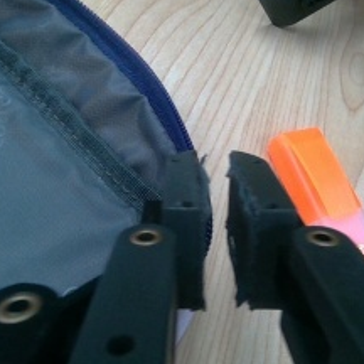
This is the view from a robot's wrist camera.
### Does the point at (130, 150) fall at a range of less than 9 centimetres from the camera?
Nope.

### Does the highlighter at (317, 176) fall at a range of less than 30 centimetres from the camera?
Yep.

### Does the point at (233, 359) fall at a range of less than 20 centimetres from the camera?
Yep.

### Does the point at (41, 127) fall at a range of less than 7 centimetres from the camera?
Nope.

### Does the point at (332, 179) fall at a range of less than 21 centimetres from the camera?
Yep.

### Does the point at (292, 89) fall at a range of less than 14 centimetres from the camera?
Nope.

